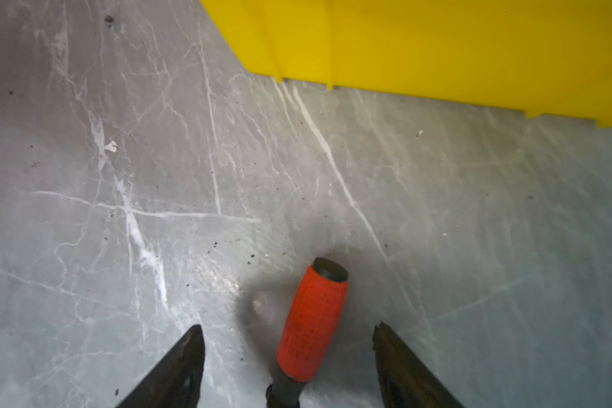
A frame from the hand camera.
Which way and how far, on each of its three axes, should the hand travel to reach the yellow bin at (x=438, y=37), in inches? Roughly is fine. Say it as you would aloud.
Two inches to the right / four inches up / one inch forward.
Find the distance between the screwdriver at (x=312, y=321) and the camera. I need it in inches. Roughly is fine. Say it as you would aloud.
Four inches.
Does the hand's line of travel pass the screwdriver at (x=312, y=321) at a distance of 1 inch or less?
Yep.
